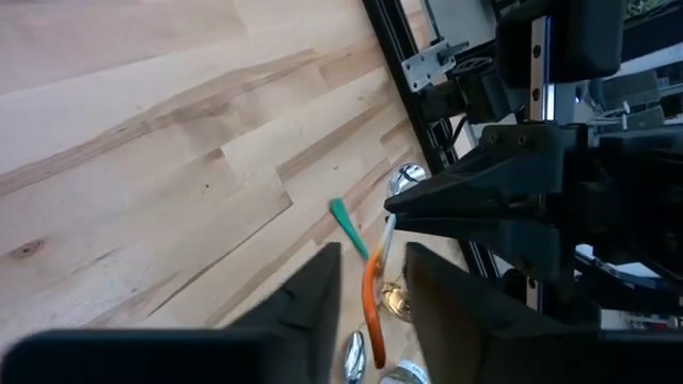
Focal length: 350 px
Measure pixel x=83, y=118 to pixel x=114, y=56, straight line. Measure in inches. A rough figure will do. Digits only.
2
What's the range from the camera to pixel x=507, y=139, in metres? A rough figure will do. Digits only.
0.17
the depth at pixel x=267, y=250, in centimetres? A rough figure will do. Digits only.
34
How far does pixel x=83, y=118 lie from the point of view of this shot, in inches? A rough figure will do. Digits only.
10
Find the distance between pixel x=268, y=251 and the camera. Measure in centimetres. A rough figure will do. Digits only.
34
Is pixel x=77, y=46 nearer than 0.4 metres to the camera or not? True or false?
True.
